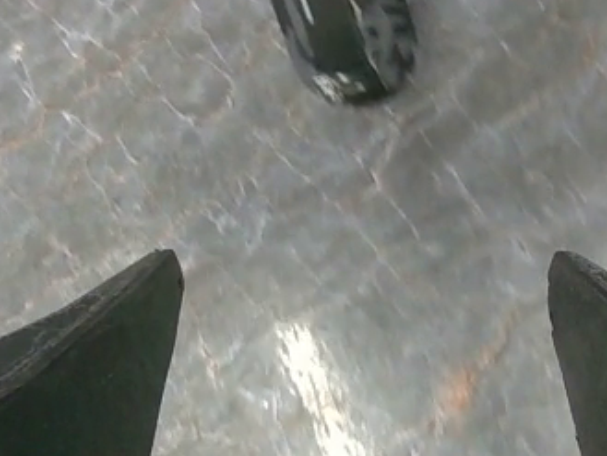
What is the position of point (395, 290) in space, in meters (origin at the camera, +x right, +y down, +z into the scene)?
(0.031, 0.020, 0.239)

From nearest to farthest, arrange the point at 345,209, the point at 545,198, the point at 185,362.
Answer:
the point at 545,198
the point at 345,209
the point at 185,362

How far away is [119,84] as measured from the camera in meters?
0.263

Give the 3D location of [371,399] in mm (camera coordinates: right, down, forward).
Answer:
(23, 57, 245)

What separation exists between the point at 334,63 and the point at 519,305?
96 millimetres

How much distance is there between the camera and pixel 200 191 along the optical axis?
0.843ft

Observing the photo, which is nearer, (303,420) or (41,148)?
(303,420)

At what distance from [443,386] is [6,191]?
0.176 meters

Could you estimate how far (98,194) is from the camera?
269 millimetres

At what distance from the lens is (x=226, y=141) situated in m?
0.252

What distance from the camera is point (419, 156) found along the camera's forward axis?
0.232 metres

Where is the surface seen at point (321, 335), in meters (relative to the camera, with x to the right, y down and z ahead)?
(0.007, 0.036, 0.248)

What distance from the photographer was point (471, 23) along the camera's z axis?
223mm

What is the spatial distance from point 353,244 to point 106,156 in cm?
9.7

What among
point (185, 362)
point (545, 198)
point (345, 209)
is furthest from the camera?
point (185, 362)

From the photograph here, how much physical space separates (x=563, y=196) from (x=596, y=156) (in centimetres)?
1.6

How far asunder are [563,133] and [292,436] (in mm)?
136

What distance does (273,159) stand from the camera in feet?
0.813

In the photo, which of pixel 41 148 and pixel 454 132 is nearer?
pixel 454 132

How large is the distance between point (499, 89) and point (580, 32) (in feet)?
0.100

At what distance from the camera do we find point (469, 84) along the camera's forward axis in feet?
0.738

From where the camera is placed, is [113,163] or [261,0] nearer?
[261,0]

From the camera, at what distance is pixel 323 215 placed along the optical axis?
24.4 cm
